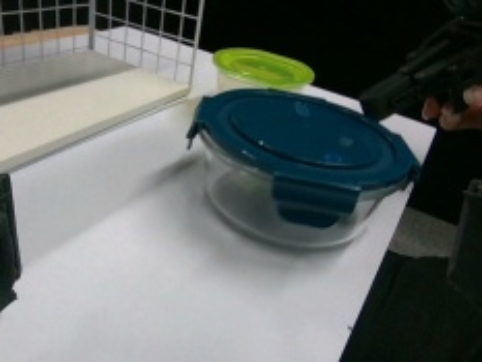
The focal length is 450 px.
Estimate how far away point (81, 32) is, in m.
0.683
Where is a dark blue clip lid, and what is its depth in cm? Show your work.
Location: (303, 164)
Endpoints: (198, 113), (386, 194)
Span in the image = √((386 − 198)² + (194 − 113)²) = 205 px
Physical span ≈ 13.6 cm
Distance = focal length × physical span / span in the image = 450 × 13.6 / 205 = 29.9 cm
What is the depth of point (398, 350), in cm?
32.3
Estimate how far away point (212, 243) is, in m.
0.299
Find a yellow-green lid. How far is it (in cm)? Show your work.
Location: (261, 67)
Endpoints: (213, 56), (312, 80)
Span in the image = √((312 − 213)² + (80 − 56)²) = 102 px
Physical span ≈ 10.2 cm
Distance = focal length × physical span / span in the image = 450 × 10.2 / 102 = 45.0 cm
